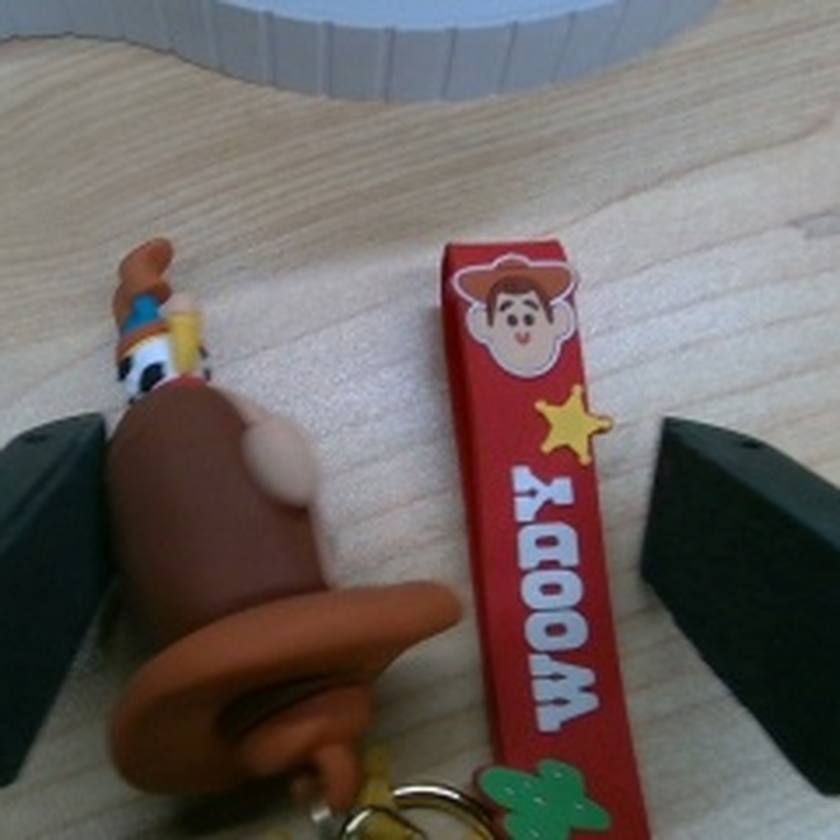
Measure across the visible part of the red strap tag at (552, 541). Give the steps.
Actual size ≈ 1.7 cm
Opposite edges: (469, 549), (601, 537)
Size in pixels = sqrt((601 - 469)^2 + (549 - 537)^2) = 133 px
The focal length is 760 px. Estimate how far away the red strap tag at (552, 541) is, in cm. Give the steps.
Distance from the camera = focal length * actual size / size in pixels = 760 * 1.7 / 133 = 9.7 cm
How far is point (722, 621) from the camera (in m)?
0.078
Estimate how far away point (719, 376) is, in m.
0.115
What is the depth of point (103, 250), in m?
0.125
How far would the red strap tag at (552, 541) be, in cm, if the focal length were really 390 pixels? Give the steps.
Distance from the camera = focal length * actual size / size in pixels = 390 * 1.7 / 133 = 5.0 cm
